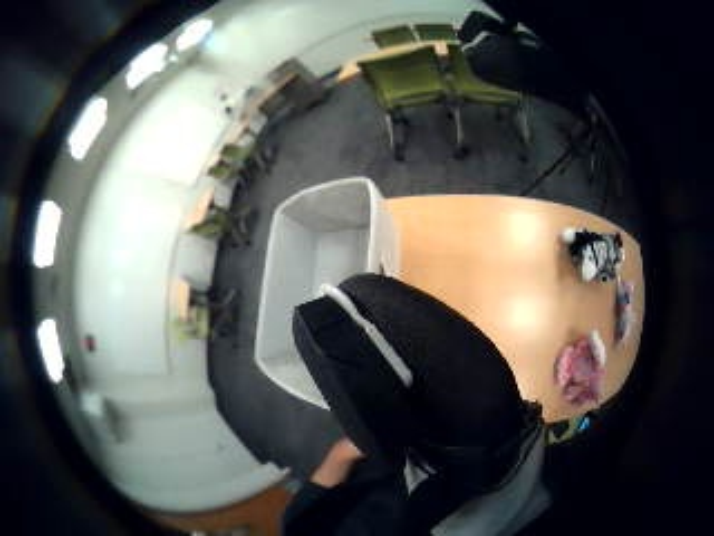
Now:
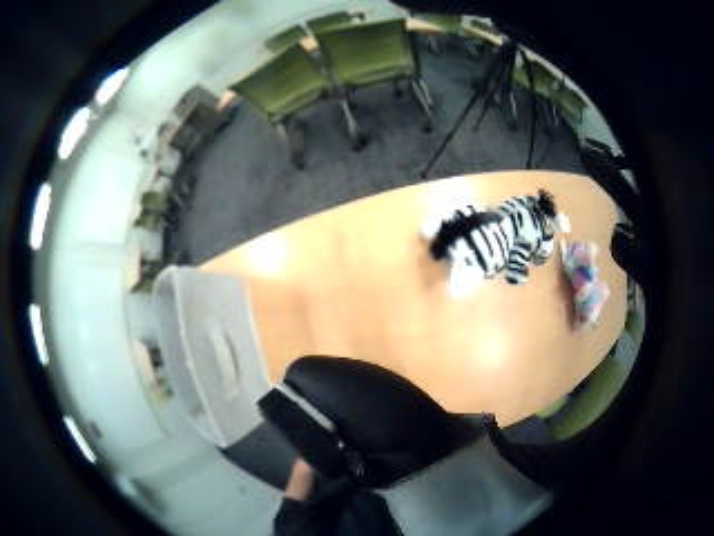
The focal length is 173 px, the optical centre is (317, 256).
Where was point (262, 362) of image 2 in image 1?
hidden
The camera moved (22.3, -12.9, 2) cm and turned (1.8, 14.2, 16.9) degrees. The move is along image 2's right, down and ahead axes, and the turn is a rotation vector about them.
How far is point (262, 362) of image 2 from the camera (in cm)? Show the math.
Match in image 1: hidden, so can't triangulate
Depth by eye ≈ 33.5 cm
